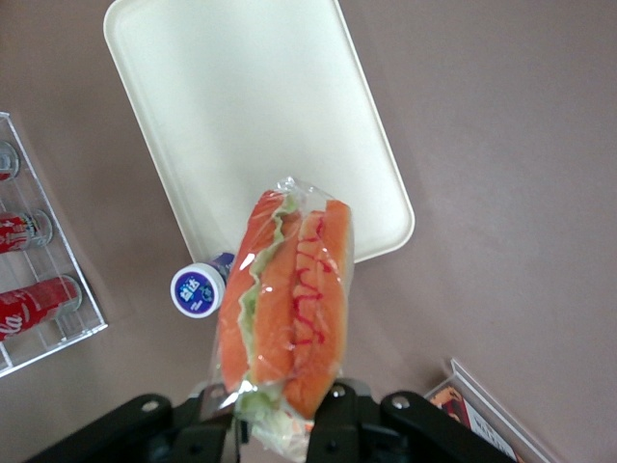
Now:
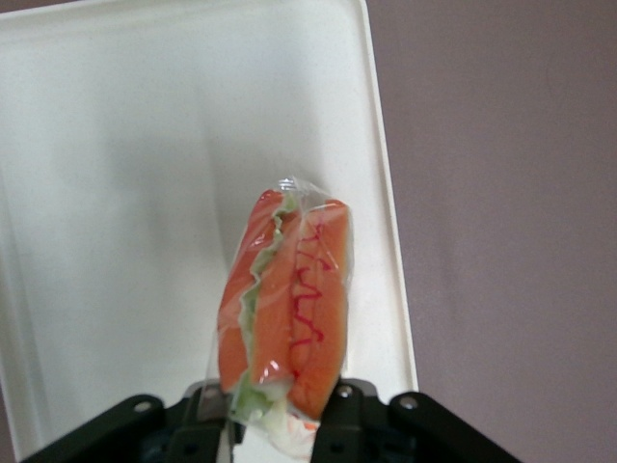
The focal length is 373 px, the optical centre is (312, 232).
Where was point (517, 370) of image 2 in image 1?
[453, 119]
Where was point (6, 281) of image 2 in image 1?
[156, 141]
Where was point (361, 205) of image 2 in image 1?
[334, 42]
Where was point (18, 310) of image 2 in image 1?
[165, 156]
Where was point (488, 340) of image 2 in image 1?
[430, 104]
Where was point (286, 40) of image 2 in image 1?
out of view
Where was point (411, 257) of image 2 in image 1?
[370, 65]
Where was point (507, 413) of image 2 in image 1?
[453, 148]
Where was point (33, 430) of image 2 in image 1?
[186, 221]
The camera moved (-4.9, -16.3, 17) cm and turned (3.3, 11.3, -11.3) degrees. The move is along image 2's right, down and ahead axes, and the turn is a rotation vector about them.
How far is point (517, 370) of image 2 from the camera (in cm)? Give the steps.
Match in image 1: (453, 119)
Lens distortion: small
Corrected for the turn = (453, 119) rotated by (-3.3, -11.3, 11.3) degrees = (389, 168)
Disparity in y = 168 − 370 = -202 px
Pixels from centre = 168 − 232 = -64 px
Depth = (focal length × move down − pixels from centre × move ahead) ÷ disparity = (373 × (-16.3) − (-64) × 17) ÷ (-202) = (-6079.9 − (-1088)) ÷ (-202) = -4991.9 ÷ (-202) = 24.7 cm
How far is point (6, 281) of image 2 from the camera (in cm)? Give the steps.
Match in image 1: (156, 141)
Lens distortion: small
Corrected for the turn = (156, 141) rotated by (-3.3, -11.3, 11.3) degrees = (86, 116)
Disparity in y = 116 − 281 = -165 px
Pixels from centre = 116 − 232 = -116 px
Depth = (focal length × move down − pixels from centre × move ahead) ÷ disparity = (373 × (-16.3) − (-116) × 17) ÷ (-165) = (-6079.9 − (-1972)) ÷ (-165) = -4107.9 ÷ (-165) = 24.9 cm
